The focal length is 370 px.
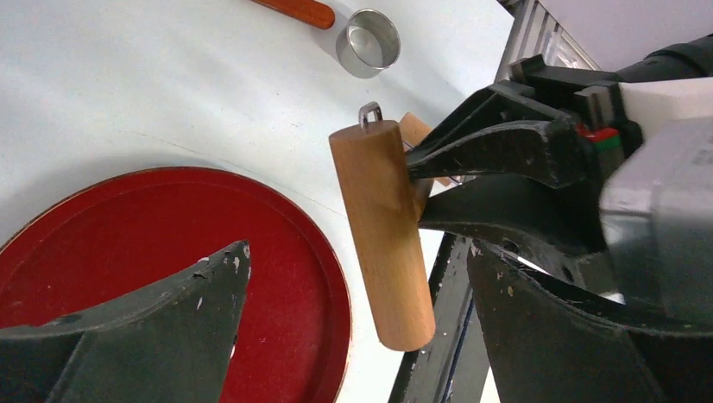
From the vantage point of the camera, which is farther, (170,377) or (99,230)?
(99,230)

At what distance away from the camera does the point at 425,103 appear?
1.609 feet

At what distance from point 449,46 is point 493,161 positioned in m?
0.426

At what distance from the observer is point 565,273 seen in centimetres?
14.1

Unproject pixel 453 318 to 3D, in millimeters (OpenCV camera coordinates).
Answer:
(125, 151, 475)

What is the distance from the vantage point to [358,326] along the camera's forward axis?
41.6cm

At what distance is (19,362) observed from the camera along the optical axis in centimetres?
5.1

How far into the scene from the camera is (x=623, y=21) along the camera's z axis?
23.40 inches

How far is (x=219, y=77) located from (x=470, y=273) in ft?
1.075

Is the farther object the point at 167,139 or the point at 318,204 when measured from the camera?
the point at 318,204

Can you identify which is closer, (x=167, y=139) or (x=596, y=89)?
(x=596, y=89)

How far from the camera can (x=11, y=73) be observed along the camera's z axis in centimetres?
29.6

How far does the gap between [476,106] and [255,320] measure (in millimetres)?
282

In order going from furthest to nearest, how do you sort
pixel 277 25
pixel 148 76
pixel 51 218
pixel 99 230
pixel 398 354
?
pixel 398 354 → pixel 277 25 → pixel 148 76 → pixel 99 230 → pixel 51 218

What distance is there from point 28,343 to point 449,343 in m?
0.476

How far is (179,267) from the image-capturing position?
13.17 inches

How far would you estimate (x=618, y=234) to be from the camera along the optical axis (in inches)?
3.37

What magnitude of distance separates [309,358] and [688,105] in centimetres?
36.7

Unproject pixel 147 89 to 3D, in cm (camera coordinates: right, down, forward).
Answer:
(-19.2, -10.3, 33.9)

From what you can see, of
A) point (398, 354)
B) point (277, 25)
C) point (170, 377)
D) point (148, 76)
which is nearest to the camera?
point (170, 377)

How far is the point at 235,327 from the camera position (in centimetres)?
13.2

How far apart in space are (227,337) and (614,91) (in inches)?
5.88

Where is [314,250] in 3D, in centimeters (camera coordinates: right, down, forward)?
(-4.4, 5.2, 39.3)
